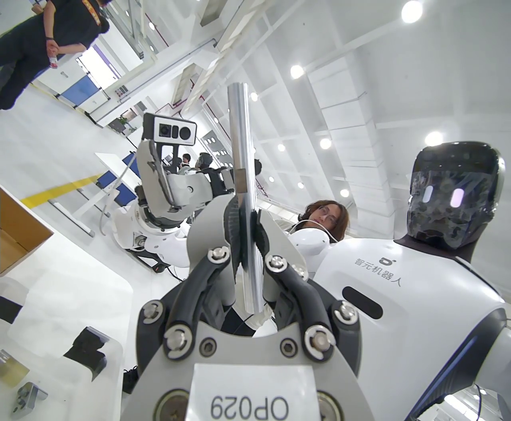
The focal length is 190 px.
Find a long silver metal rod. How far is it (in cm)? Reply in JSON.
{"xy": [236, 91], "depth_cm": 11.0}
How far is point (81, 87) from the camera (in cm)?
400.8
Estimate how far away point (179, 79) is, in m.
6.204
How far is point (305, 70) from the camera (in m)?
3.777
